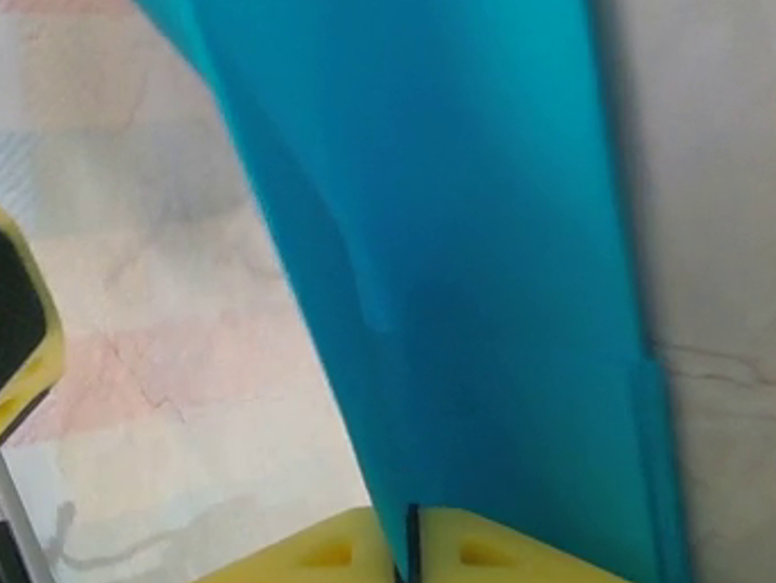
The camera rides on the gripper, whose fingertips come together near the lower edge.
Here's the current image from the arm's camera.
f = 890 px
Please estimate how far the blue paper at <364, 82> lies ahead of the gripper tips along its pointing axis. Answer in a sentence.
Depth-wise, along the approach, the blue paper at <364, 82> lies in front of the fingers by 33 mm.

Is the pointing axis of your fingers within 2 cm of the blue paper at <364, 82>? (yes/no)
No.

